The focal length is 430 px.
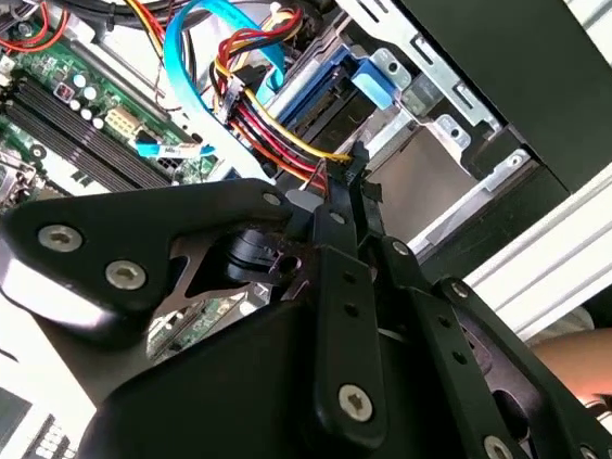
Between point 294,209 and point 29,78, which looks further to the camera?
point 29,78

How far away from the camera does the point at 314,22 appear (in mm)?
252

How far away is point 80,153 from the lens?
31.7cm

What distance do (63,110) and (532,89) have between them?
294mm

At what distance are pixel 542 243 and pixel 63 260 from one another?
0.393 metres

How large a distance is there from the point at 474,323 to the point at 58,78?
0.310m

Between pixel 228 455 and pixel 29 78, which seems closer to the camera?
pixel 228 455

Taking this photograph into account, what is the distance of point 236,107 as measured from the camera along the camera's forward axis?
14.8 centimetres

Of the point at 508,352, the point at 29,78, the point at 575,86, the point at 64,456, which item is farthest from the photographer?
the point at 64,456

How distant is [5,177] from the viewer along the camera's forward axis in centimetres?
32.4

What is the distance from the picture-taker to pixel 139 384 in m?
0.060

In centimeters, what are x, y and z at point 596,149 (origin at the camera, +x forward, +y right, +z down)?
(15.3, 10.7, -3.0)

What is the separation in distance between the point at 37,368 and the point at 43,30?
0.276 meters

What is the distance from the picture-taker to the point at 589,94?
0.144m

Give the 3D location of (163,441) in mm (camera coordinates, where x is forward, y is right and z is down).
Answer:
(54, -18, 26)

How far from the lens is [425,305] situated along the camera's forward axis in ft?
0.314

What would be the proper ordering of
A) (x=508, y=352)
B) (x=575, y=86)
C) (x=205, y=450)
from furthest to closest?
1. (x=575, y=86)
2. (x=508, y=352)
3. (x=205, y=450)

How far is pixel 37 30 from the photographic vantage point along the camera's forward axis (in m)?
0.284

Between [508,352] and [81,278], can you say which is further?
[508,352]

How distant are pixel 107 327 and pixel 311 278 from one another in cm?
4.0

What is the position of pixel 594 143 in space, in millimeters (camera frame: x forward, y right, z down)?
(152, 105, -31)

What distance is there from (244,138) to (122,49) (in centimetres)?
19.8

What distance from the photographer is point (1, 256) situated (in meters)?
0.067
